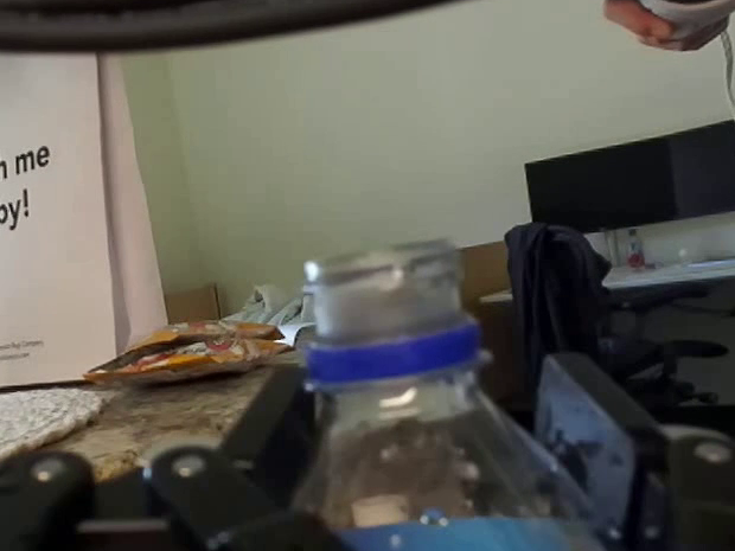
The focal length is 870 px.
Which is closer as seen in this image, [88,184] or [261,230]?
[88,184]

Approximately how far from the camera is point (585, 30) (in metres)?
4.208

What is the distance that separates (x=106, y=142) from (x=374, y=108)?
13.711ft

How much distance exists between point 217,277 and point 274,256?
1.487 ft

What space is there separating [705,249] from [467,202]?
3.667 feet

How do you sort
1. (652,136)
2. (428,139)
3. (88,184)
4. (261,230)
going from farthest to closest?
(261,230) → (428,139) → (652,136) → (88,184)

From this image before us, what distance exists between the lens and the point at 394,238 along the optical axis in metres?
4.712

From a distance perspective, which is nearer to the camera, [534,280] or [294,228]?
[534,280]

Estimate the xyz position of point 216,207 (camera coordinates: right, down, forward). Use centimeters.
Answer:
(-92.7, -41.2, 526.0)

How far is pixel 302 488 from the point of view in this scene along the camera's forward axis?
0.455 feet

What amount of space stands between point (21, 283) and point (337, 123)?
425.8 cm

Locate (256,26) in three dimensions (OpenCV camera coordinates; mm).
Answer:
(-18, -41, 144)

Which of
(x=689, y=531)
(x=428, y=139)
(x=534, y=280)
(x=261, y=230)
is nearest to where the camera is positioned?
(x=689, y=531)

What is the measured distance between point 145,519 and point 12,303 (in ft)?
1.921

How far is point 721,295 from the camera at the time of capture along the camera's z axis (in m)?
3.487

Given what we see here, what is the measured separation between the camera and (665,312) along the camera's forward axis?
355.6cm

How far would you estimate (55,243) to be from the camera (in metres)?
0.622

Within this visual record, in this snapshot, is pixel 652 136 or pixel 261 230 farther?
pixel 261 230

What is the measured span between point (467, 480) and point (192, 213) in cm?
535.7

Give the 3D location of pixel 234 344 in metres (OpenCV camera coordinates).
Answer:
(-0.081, 0.042, 0.520)

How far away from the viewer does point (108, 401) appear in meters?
0.484

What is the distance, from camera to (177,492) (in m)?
0.112

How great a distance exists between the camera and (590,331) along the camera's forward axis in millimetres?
3031
